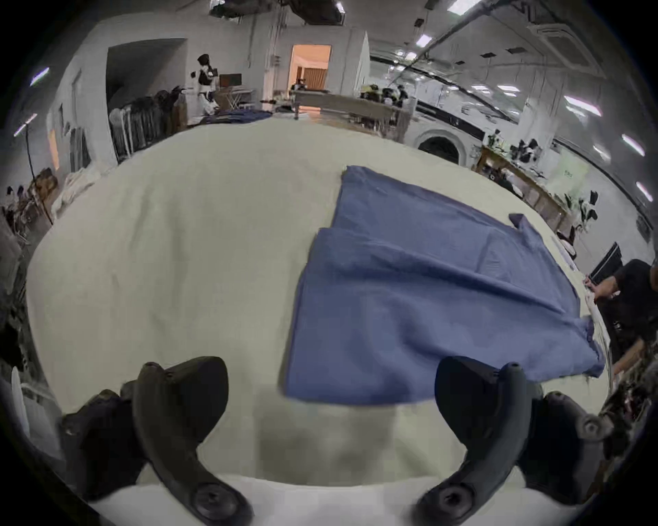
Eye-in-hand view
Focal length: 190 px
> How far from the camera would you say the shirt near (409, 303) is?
Approximately 162 millimeters
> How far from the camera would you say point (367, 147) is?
Approximately 538 millimeters
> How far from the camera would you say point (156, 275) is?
Approximately 142 millimeters
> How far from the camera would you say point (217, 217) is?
Approximately 207 millimeters
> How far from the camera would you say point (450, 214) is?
Approximately 285 millimeters
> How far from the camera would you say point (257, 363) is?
Approximately 117 millimeters
